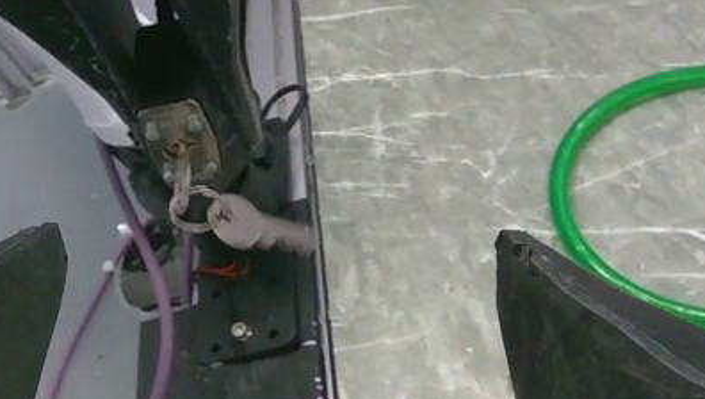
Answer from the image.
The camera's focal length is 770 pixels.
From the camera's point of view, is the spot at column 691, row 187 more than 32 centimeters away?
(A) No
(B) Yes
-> (B) Yes
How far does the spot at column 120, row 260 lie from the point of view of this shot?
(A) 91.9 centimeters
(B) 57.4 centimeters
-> (B) 57.4 centimeters
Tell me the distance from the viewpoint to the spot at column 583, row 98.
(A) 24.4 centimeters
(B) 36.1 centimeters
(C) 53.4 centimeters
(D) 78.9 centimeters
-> (C) 53.4 centimeters
